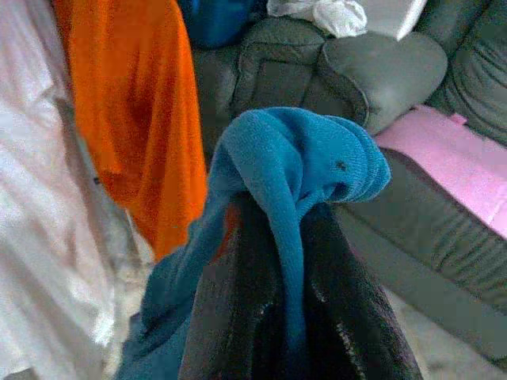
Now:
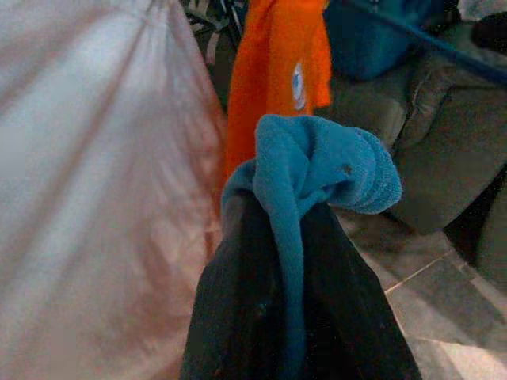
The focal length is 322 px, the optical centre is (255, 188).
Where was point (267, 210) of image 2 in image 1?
on the gripper
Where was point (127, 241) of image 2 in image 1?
out of view
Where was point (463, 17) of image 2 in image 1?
[269, 14]
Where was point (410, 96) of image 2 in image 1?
[237, 63]
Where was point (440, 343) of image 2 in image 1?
hidden
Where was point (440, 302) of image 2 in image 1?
hidden
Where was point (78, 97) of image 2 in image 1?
out of view
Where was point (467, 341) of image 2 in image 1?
hidden
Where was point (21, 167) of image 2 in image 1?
out of view
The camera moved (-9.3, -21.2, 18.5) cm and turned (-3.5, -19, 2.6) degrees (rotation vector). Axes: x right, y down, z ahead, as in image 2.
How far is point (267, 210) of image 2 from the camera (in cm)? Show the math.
Match in image 1: it moves with the camera, so can't triangulate
Depth by eye ~ 7.0 cm
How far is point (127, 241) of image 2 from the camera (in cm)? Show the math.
Match in image 1: out of view, so can't triangulate
Depth by eye ~ 20.0 cm
